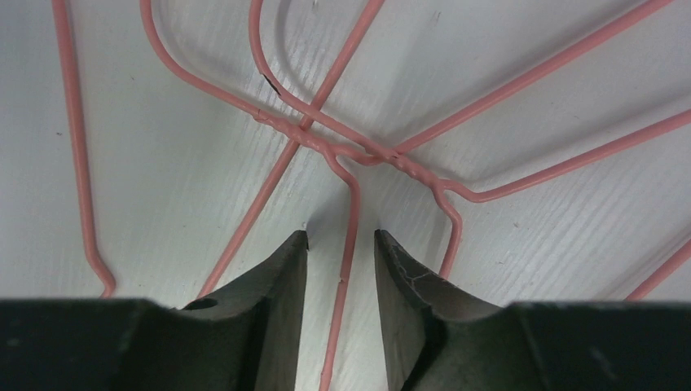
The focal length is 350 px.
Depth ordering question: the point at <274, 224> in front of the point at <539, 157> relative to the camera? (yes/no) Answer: No
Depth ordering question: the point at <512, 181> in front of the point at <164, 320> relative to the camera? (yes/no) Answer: No
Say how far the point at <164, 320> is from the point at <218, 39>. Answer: 12.5 cm
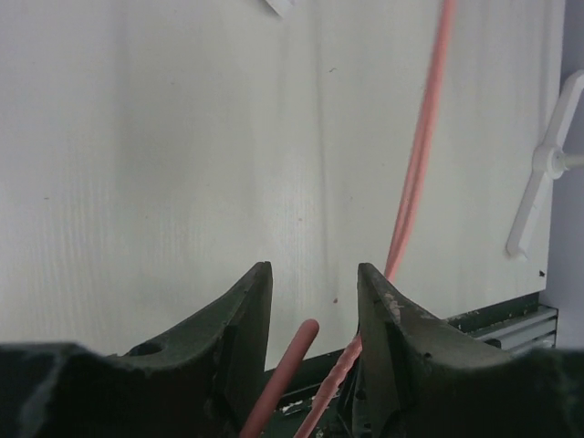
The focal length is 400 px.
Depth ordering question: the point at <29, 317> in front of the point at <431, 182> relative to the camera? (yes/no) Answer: Yes
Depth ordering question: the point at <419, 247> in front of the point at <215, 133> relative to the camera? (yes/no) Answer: No
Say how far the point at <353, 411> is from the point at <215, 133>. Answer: 32.3 cm
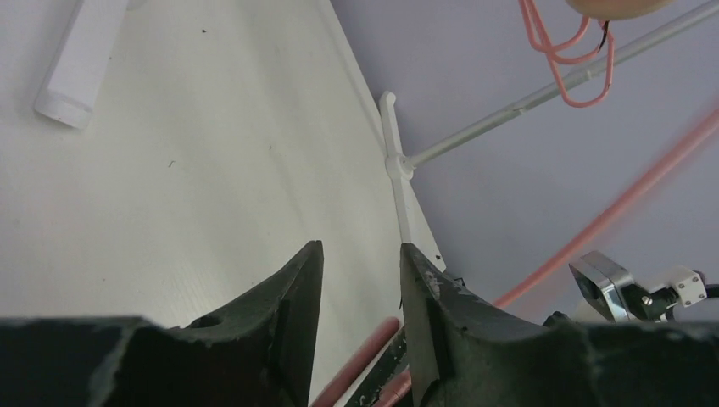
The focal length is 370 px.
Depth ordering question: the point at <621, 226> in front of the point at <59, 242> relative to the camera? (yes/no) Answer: No
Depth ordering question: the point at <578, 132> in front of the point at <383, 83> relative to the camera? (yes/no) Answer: Yes
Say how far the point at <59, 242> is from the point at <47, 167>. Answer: 5.5 cm
